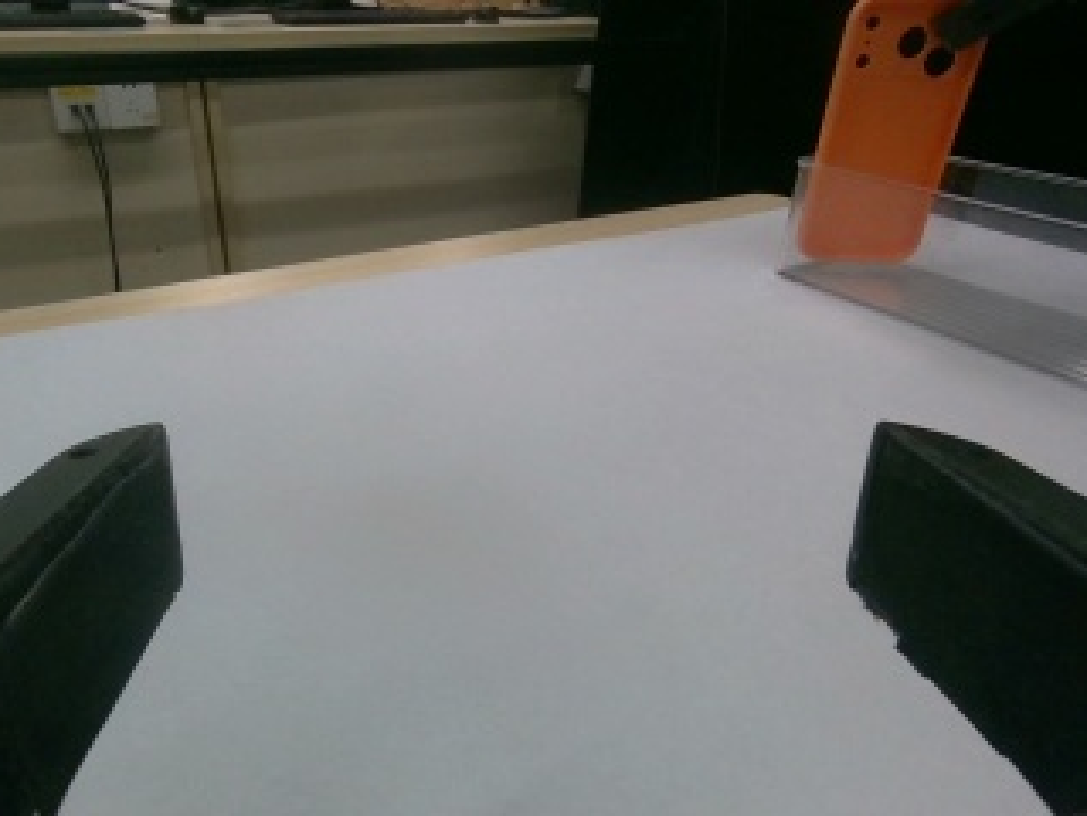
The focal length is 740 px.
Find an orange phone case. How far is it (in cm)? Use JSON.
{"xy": [901, 86], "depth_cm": 43.0}
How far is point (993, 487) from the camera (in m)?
0.073
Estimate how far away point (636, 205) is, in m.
1.559
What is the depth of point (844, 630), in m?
0.220
